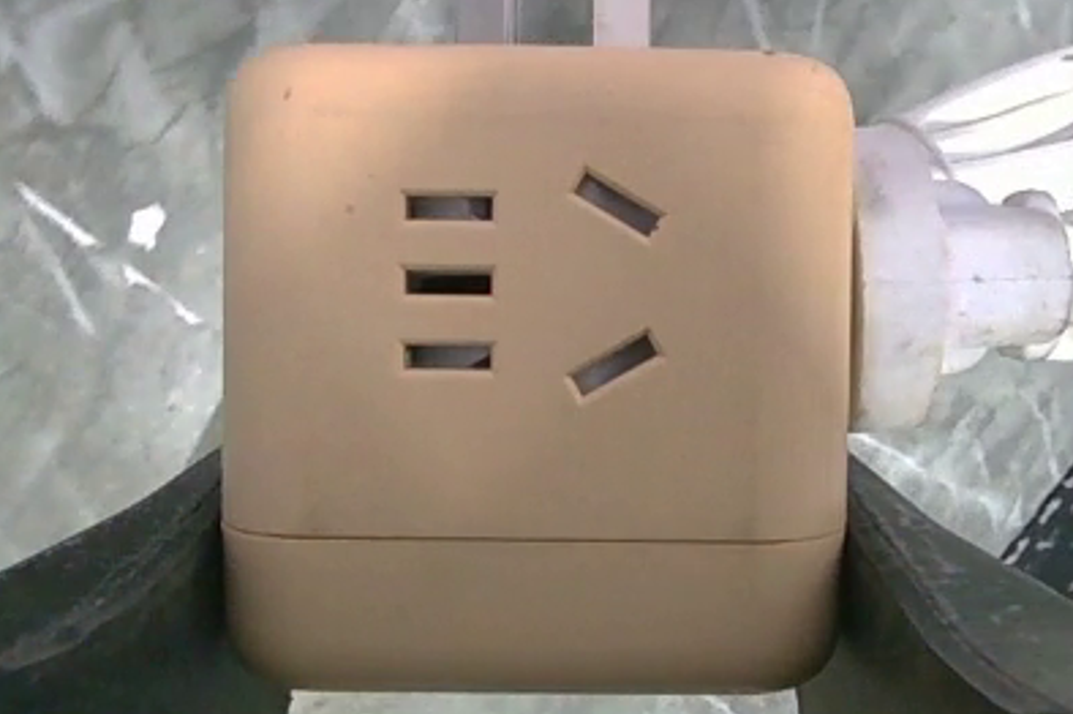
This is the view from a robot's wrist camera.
Quick one: the tan cube socket narrower than 30 mm? Answer in JSON.
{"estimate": false}
To get to the plug, must the tan cube socket move right or left in the picture? Answer in JSON.
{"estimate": "right"}
